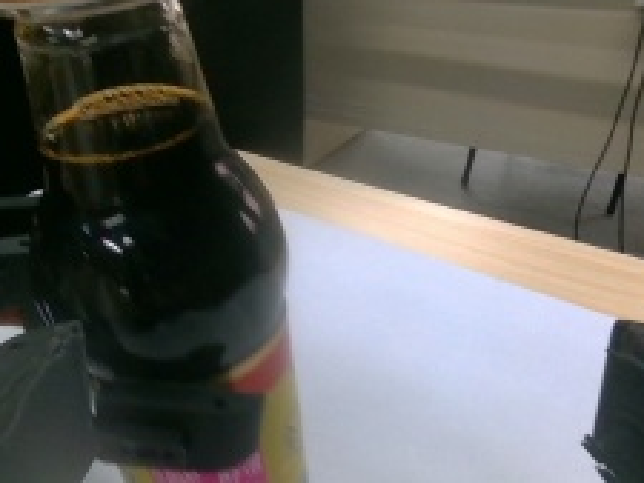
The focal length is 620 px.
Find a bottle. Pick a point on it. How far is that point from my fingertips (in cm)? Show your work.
Where the fingertips would meet: at (334, 347), depth ~ 11.2 cm
Bottle: at (158, 244), depth ~ 13.4 cm
Ahead = object depth - fingertip depth = 13.4 - 11.2 = 2.2 cm
Right of the fingertips ~ -3.6 cm
Down from the fingertips ~ -2.1 cm
Total distance = sqrt(ahead**2 + right**2 + down**2) = sqrt(2.2**2 + (-3.6)**2 + (-2.1)**2) = 4.7 cm
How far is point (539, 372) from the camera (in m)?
0.322
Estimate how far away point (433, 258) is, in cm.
41.2
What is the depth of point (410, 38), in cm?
146.7
